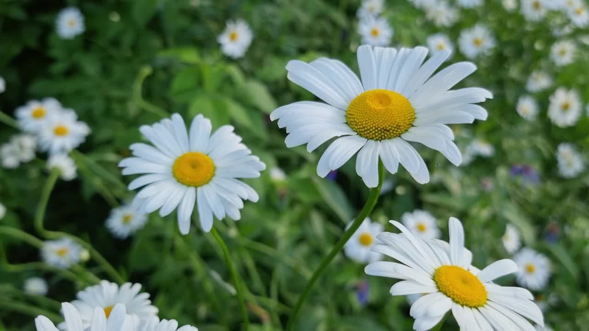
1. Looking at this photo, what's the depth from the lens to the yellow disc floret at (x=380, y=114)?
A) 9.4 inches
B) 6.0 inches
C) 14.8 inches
B) 6.0 inches
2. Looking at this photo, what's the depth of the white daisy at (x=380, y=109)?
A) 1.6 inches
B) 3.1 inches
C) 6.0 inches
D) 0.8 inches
C) 6.0 inches
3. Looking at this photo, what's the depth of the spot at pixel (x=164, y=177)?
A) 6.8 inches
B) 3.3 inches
A) 6.8 inches
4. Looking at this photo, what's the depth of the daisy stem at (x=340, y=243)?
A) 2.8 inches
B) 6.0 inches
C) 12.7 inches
B) 6.0 inches
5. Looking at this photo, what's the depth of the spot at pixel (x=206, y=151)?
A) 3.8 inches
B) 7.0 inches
B) 7.0 inches
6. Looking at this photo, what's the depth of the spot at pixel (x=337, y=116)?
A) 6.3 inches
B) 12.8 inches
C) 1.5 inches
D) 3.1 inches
A) 6.3 inches
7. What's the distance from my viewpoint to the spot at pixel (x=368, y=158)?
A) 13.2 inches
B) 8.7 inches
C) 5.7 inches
C) 5.7 inches
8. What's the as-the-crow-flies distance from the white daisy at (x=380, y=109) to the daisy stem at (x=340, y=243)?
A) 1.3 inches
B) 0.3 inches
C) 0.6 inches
A) 1.3 inches
